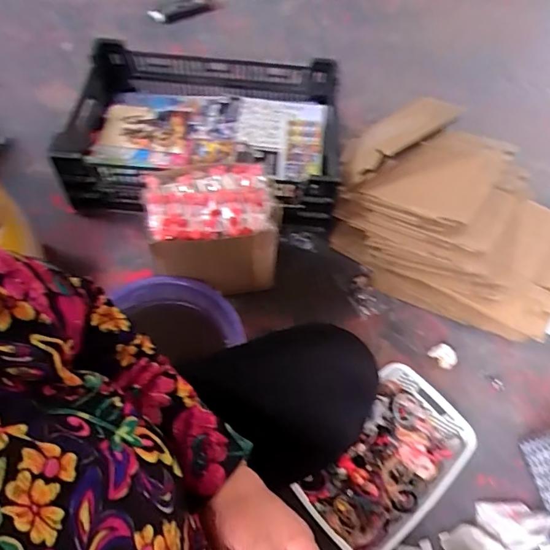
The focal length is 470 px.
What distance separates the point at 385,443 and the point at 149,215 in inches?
22.77

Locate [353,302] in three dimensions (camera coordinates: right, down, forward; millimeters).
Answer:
(167, 58, 1004)

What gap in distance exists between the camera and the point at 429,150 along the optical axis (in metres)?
0.947

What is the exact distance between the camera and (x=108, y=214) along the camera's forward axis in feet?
3.707

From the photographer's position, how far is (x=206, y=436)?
38.3 cm

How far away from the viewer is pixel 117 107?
1.267 metres

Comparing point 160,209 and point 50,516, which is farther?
point 160,209

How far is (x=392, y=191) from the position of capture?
966mm

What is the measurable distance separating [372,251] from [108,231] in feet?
2.015

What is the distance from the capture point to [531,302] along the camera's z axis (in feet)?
3.083

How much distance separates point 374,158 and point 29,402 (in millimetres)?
873

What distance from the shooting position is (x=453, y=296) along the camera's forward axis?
0.981 meters

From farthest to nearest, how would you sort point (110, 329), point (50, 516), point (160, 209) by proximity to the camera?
point (160, 209)
point (110, 329)
point (50, 516)

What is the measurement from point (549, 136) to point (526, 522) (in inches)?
43.09

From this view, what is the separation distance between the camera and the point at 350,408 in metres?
0.512

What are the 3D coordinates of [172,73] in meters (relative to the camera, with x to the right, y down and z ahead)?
(-0.283, -0.554, 1.290)

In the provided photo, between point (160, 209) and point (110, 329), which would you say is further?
point (160, 209)

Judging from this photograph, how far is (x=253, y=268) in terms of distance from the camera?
3.048ft

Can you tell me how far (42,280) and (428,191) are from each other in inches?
30.62

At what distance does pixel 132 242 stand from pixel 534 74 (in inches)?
54.44

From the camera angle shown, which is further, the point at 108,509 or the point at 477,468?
the point at 477,468

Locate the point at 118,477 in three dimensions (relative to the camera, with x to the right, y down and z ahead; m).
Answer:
(-0.089, 0.116, 0.268)

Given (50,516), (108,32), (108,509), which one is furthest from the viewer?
(108,32)
